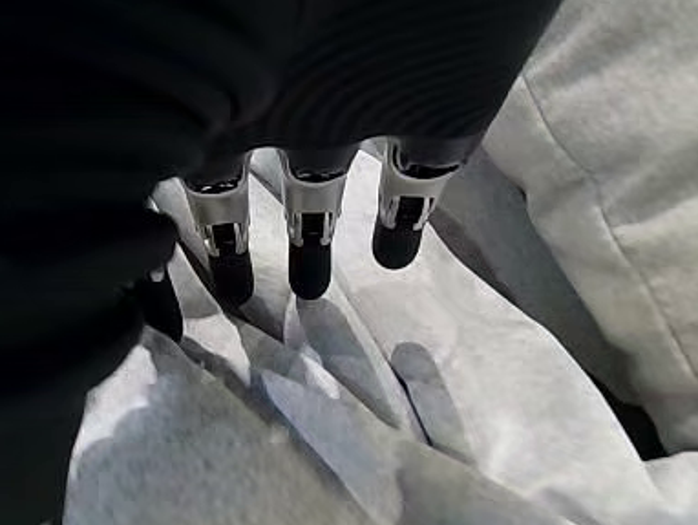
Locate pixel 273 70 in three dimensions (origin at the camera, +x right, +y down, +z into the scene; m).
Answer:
(-0.010, -0.024, 0.074)

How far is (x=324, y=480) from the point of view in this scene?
0.506ft

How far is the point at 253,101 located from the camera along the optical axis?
76 millimetres

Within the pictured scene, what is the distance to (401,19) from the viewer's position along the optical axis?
76 millimetres

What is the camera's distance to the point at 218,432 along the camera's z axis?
0.143 m

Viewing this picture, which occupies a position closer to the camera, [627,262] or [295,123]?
[295,123]

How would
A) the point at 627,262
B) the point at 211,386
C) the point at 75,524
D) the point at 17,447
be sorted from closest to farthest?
the point at 17,447 → the point at 75,524 → the point at 211,386 → the point at 627,262

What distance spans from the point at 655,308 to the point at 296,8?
9.17 inches

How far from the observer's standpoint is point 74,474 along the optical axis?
0.106 meters

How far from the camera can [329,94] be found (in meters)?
0.086

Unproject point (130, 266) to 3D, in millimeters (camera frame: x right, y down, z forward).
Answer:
(-25, 0, 63)

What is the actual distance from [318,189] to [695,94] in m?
0.151

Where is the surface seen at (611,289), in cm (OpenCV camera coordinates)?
(10.6, 1.2, 25.7)

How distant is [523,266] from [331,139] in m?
0.211

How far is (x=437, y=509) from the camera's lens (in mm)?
163

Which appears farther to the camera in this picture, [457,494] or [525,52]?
[457,494]

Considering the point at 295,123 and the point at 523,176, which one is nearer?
the point at 295,123

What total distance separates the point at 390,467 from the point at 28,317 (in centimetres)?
13.3

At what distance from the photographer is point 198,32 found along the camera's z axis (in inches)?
2.32

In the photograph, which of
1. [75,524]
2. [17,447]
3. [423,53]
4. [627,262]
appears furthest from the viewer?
[627,262]

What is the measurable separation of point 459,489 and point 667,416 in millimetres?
144

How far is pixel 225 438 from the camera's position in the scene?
143 mm

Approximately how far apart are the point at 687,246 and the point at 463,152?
0.542ft
